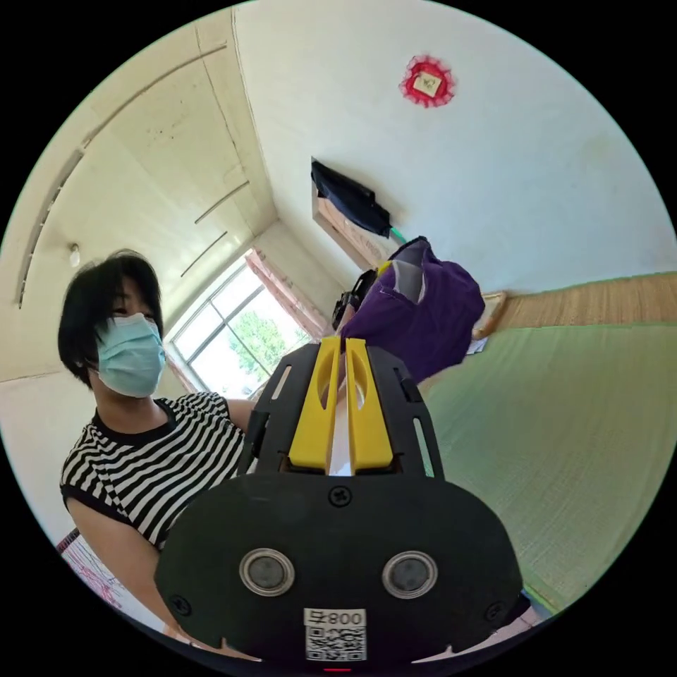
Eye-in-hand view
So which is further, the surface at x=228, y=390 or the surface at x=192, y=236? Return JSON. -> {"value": "surface at x=228, y=390"}
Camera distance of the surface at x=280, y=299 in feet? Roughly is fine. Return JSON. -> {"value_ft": 10}
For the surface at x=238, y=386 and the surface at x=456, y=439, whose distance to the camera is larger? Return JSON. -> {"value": "surface at x=238, y=386"}
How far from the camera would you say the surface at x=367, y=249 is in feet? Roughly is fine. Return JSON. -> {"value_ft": 6}
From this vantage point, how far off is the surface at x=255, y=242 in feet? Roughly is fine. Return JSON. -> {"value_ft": 10}
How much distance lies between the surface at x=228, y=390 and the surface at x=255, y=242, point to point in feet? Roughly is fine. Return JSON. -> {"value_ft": 9}
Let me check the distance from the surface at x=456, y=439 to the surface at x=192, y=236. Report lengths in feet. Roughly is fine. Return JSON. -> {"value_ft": 11}
